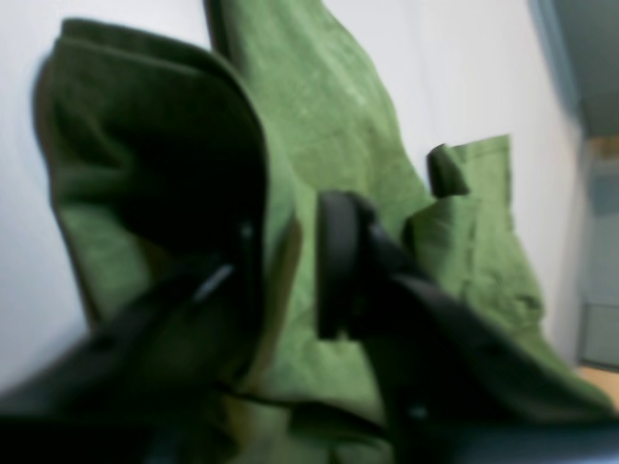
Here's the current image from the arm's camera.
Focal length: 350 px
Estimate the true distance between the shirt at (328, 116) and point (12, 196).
0.130 m
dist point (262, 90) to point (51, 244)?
0.098 m
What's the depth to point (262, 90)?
0.150 m
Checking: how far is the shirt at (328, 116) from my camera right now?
0.173 m
